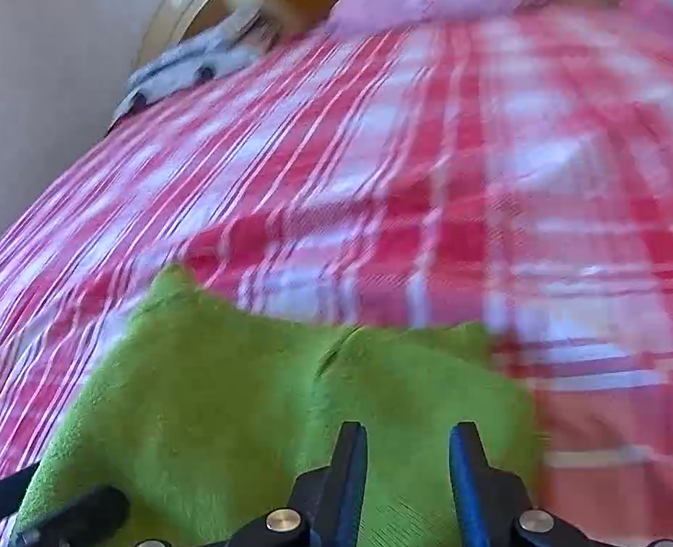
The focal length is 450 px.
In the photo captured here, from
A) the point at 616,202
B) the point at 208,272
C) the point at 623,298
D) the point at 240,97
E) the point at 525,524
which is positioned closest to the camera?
the point at 525,524

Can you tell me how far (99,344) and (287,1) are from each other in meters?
1.563

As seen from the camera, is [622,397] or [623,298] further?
[623,298]

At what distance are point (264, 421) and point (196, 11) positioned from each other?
74.44 inches

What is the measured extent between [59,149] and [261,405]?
2.379 metres

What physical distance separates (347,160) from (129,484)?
1.146ft

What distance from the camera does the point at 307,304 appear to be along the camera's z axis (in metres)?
0.274

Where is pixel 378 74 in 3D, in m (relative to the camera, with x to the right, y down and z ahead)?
(0.060, -0.333, 0.686)

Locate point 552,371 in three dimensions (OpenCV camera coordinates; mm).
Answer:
(98, 43, 182)

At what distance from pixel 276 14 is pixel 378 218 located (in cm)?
155.5

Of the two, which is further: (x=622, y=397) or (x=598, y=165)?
(x=598, y=165)

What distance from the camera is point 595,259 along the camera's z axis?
22.4 centimetres

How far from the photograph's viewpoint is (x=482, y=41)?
0.721 metres

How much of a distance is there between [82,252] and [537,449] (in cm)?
57.1

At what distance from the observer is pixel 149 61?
174.3 cm

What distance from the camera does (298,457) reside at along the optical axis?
17.1 cm

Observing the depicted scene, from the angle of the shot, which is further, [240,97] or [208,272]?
[240,97]

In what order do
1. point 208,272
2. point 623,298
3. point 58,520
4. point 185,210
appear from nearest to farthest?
point 58,520, point 623,298, point 208,272, point 185,210

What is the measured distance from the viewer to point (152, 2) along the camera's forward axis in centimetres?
157.9

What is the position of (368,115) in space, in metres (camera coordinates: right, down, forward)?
(0.035, -0.196, 0.526)

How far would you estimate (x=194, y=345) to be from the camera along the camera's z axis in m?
0.221

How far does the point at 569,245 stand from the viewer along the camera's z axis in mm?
239

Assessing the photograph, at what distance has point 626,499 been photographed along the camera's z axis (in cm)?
12.5
